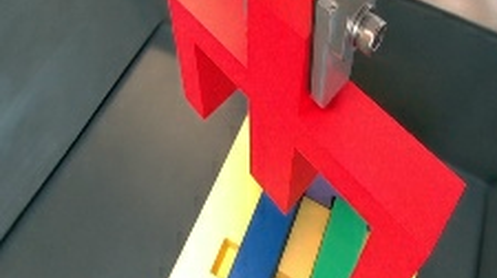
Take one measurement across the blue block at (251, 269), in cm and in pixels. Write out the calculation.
Actual size ≈ 3.7 cm
Edges: (236, 264), (273, 277)
Apparent size = √((273 - 236)² + (277 - 264)²) = 39 px
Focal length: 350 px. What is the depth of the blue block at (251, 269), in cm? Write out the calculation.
Depth = focal length × actual size / apparent size = 350 × 3.7 / 39 = 33.2 cm
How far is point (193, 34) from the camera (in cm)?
18.1
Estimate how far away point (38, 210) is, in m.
0.444
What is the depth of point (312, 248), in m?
0.366
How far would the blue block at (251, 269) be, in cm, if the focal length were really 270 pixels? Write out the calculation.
Depth = focal length × actual size / apparent size = 270 × 3.7 / 39 = 25.6 cm
